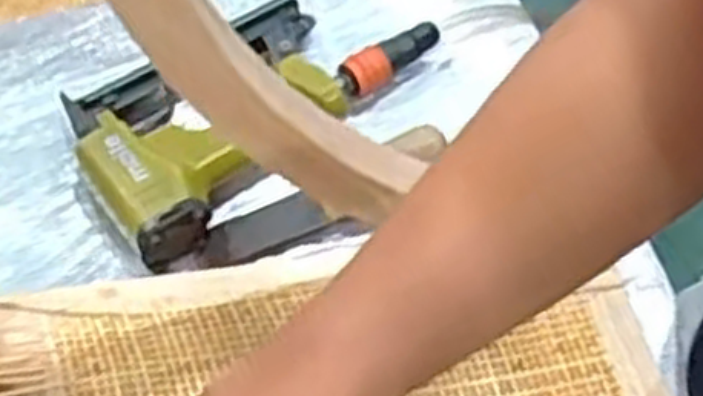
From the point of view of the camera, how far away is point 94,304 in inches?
23.14

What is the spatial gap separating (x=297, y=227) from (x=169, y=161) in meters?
0.090

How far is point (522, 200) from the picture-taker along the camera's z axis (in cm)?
41.0

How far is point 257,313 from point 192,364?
2.05 inches

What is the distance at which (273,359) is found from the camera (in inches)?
16.14

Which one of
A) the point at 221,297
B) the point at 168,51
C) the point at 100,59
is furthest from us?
the point at 100,59

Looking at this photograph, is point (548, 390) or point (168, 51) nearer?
point (168, 51)

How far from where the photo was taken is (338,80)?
755 millimetres

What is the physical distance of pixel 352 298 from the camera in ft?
1.342

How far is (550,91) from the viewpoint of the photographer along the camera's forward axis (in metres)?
0.412

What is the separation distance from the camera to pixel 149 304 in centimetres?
59.4

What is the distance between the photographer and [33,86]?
74.7 centimetres

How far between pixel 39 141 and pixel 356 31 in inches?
9.17

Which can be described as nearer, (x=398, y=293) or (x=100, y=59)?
(x=398, y=293)

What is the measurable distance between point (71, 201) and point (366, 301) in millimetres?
354

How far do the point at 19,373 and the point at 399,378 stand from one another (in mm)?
221

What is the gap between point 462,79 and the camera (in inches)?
31.36

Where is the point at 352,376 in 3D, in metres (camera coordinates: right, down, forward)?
(0.000, 0.063, 0.403)

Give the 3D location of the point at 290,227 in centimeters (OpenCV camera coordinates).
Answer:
(-3.8, 1.9, 70.9)

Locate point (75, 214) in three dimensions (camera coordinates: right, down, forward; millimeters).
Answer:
(-175, 10, 704)

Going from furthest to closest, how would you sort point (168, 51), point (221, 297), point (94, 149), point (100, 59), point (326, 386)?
point (100, 59) > point (94, 149) > point (221, 297) > point (168, 51) > point (326, 386)

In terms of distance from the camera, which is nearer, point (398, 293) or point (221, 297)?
point (398, 293)

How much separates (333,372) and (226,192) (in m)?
0.320
